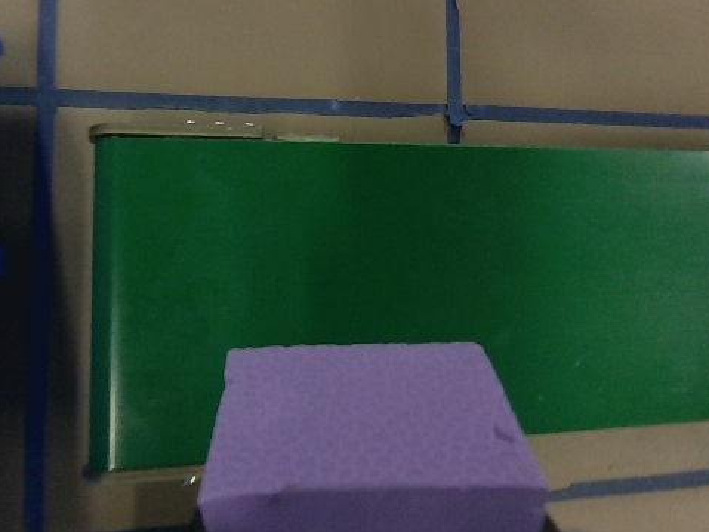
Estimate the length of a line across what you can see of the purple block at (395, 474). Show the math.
Actual size ≈ 6.6 cm
Opposite edges: (206, 474), (541, 474)
Apparent size = 541 - 206 = 335 px
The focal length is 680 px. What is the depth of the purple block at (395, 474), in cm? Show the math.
Distance = focal length * actual size / apparent size = 680 * 6.6 / 335 = 13.4 cm
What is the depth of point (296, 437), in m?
0.15
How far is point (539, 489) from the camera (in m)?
0.13
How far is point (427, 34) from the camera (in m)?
0.43
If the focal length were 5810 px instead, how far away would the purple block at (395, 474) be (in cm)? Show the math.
Distance = focal length * actual size / apparent size = 5810 * 6.6 / 335 = 114.5 cm
